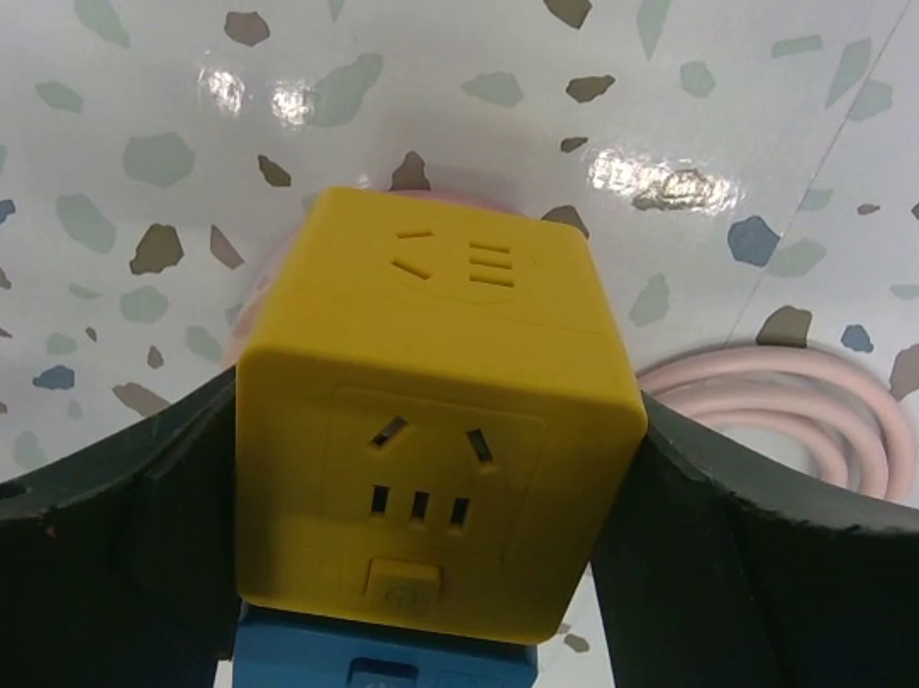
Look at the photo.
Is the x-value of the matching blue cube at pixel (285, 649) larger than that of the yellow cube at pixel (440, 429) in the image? no
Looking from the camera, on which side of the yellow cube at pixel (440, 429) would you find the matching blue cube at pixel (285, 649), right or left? left
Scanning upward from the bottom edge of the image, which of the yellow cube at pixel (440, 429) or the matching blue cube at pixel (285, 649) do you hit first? the matching blue cube
